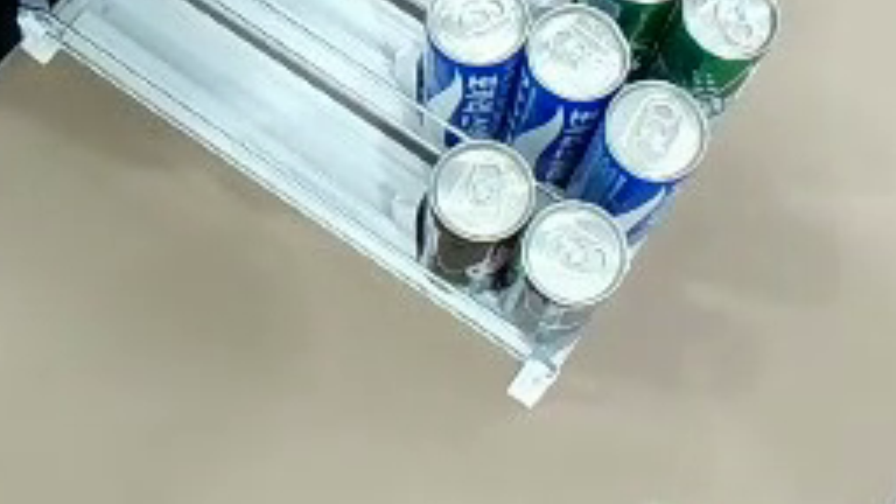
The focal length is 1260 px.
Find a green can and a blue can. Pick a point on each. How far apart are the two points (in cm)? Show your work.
Green can: pixel (715, 40), depth ≈ 60.3 cm
Blue can: pixel (575, 47), depth ≈ 60.4 cm
Gap in the image plane ≈ 7.3 cm
Depth gap = 60.4 - 60.3 = 0.1 cm
Straight-line distance = √(gap in the image plane² + depth gap²) = √(7.3² + 0.1²) = 7.3 cm
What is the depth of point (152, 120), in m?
0.756
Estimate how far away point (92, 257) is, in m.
0.730
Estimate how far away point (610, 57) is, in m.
0.602
